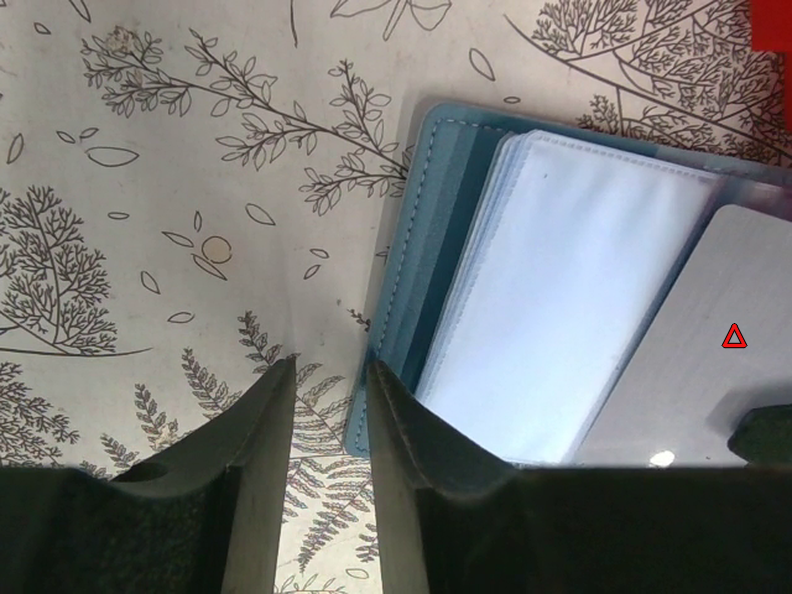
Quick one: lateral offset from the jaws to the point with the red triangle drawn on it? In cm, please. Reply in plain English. 10.0 cm right to line up with the point with the red triangle drawn on it.
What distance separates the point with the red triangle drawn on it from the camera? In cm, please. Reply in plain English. About 13.1 cm.
